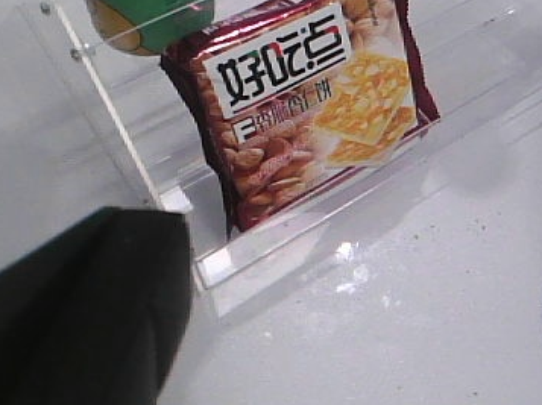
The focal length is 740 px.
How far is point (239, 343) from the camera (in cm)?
39.9
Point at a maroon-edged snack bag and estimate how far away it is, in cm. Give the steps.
Position in the image: (304, 88)
Edge pixels: (202, 139), (413, 42)
Span in pixels = sqrt((413 - 202)**2 + (139 - 42)**2) = 232 px
Physical span ~ 13.4 cm
Depth = focal length * physical span / span in pixels = 740 * 13.4 / 232 = 42.7 cm
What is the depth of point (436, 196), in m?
0.46
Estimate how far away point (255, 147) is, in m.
0.40
